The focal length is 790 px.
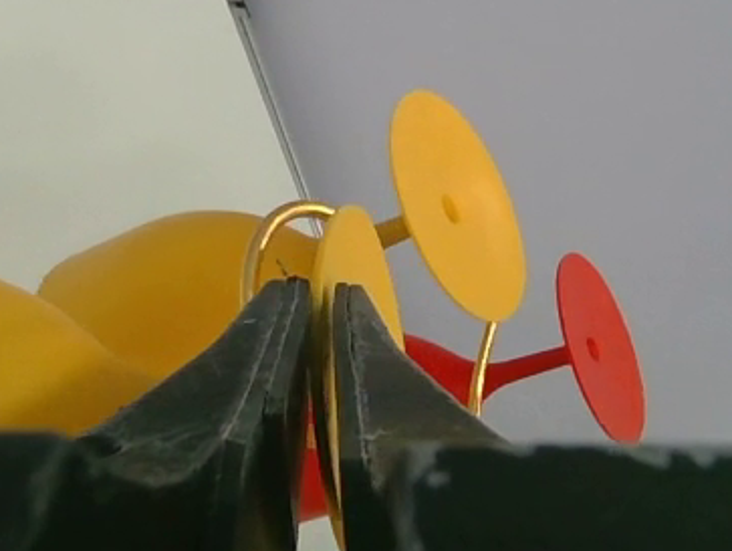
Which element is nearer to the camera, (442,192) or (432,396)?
(432,396)

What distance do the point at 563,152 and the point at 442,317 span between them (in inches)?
8.39

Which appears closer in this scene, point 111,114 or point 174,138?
point 111,114

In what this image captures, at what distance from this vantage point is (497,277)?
24.9cm

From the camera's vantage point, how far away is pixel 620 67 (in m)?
0.702

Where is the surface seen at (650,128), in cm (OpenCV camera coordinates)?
(25.5, -13.3, 70.4)

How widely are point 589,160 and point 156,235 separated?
21.21 inches

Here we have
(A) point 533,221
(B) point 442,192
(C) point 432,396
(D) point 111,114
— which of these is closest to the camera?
(C) point 432,396

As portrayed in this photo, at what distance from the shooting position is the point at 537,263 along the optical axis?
0.778m

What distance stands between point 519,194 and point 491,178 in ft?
1.693

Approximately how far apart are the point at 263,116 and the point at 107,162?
22.2 centimetres

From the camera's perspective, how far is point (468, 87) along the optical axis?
768 millimetres

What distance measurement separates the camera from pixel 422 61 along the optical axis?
78.4cm

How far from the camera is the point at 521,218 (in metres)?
0.775

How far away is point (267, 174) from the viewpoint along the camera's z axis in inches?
29.71

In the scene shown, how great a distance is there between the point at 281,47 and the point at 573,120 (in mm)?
328

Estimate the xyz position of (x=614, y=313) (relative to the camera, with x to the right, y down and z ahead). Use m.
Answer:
(0.105, 0.016, 0.340)

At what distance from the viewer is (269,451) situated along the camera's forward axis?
9.2 cm

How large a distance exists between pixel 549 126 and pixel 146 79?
371mm

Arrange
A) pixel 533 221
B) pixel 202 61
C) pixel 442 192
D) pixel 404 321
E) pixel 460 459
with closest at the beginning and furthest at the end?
pixel 460 459
pixel 442 192
pixel 202 61
pixel 533 221
pixel 404 321

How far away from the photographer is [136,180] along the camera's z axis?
0.604 meters

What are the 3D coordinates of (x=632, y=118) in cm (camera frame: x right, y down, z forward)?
(24.1, -14.3, 70.8)
